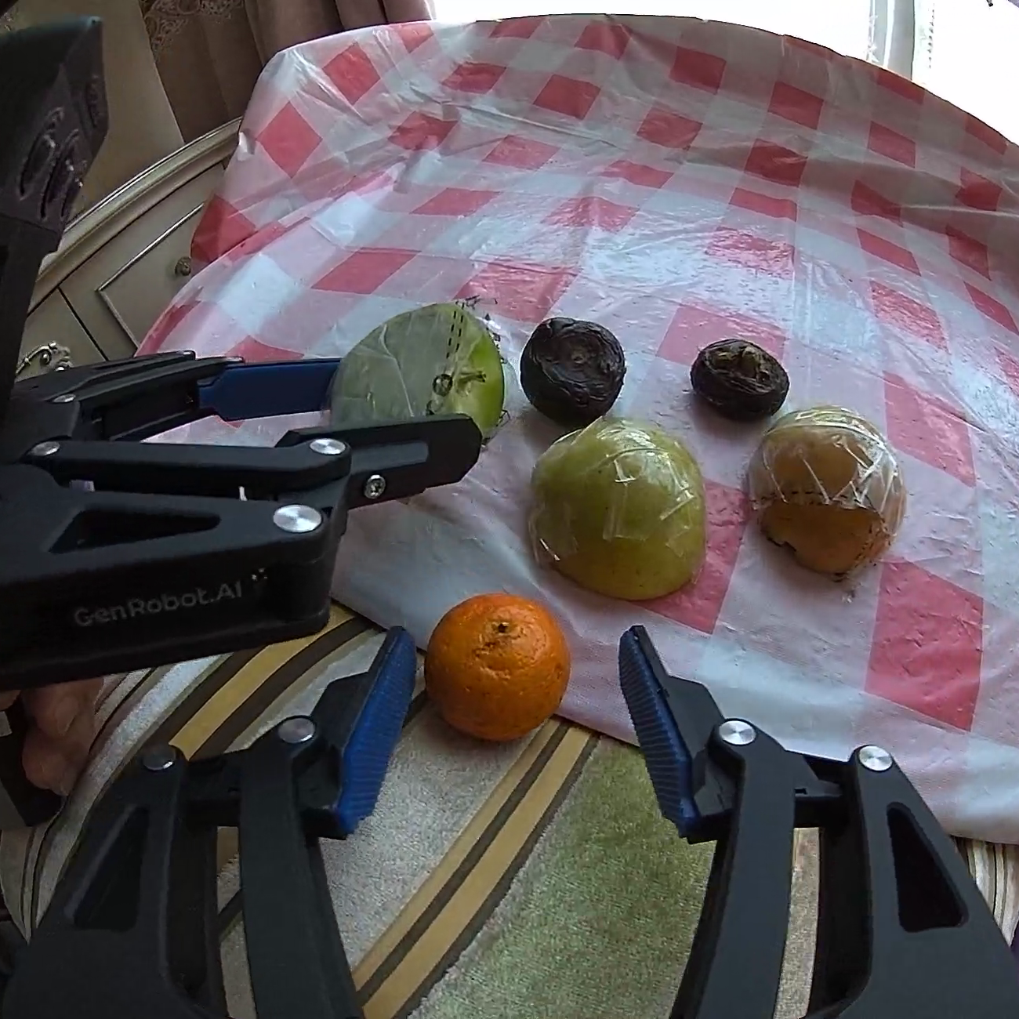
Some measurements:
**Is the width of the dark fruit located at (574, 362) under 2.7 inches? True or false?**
True.

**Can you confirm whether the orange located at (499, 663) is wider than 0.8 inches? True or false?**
True.

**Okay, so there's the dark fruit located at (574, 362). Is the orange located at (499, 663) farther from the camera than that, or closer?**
Closer.

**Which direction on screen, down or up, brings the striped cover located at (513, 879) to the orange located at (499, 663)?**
Up.

